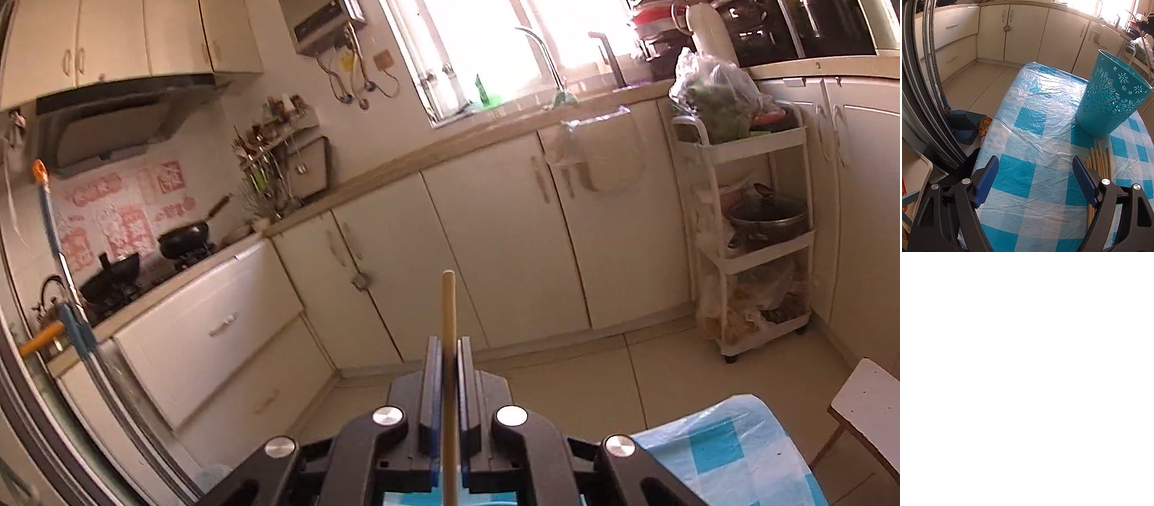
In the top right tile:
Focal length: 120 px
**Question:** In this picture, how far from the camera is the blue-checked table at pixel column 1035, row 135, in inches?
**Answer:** Roughly 8 inches.

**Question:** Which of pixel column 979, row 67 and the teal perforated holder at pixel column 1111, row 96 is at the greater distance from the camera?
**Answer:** It would be pixel column 979, row 67.

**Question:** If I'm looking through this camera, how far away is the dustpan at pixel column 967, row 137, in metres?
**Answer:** Approximately 0.58 metres.

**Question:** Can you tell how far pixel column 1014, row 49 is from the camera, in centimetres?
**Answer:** Approximately 104 centimetres.

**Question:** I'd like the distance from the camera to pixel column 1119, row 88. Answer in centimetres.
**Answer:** It's about 13 centimetres away.

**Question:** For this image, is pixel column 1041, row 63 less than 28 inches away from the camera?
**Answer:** no

